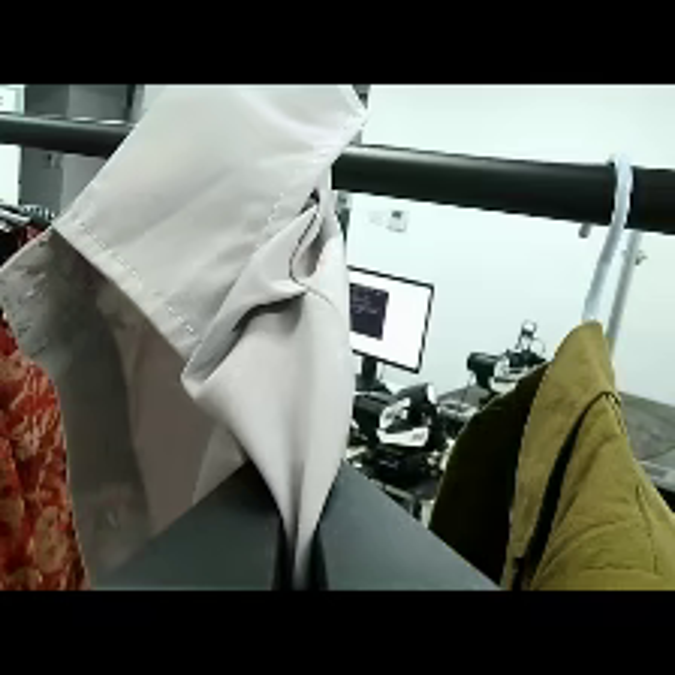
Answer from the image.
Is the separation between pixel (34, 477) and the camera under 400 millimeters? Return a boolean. False
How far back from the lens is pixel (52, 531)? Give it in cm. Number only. 82.6
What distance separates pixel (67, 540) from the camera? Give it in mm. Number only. 843
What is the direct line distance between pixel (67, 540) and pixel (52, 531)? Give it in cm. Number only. 2.6
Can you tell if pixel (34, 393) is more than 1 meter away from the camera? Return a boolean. False
